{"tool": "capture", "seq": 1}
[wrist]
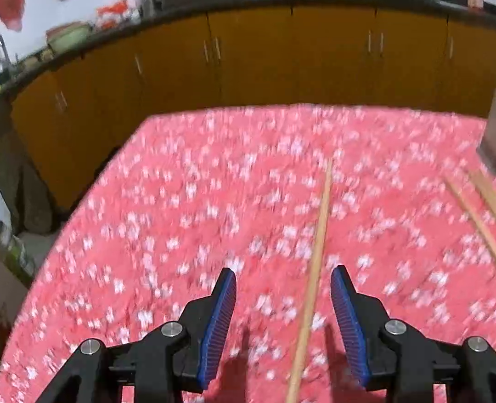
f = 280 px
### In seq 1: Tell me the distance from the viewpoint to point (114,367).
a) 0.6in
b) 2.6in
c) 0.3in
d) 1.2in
b

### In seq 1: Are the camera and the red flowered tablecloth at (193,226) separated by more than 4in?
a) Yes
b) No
a

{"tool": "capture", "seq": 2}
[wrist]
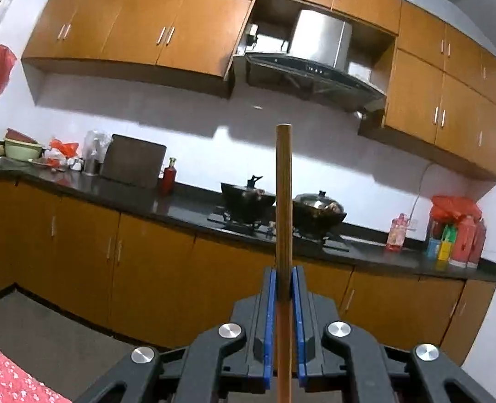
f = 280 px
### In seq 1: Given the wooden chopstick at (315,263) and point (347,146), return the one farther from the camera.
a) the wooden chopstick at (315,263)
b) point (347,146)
b

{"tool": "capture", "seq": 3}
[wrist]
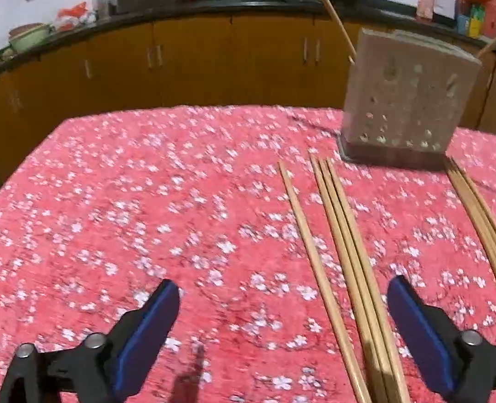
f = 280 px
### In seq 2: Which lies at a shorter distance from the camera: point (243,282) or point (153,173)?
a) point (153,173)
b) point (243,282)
b

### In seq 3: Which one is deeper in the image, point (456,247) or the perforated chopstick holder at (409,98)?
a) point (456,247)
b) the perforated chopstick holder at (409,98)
b

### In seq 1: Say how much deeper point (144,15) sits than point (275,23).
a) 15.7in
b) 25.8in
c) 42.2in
a

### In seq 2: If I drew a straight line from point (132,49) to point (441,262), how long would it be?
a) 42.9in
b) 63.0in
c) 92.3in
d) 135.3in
c

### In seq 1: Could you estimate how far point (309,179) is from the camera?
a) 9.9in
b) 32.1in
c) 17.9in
a

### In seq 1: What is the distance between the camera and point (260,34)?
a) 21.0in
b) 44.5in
b

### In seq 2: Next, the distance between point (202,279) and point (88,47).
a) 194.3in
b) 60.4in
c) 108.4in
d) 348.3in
b

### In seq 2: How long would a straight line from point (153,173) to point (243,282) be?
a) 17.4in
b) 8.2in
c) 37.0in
c

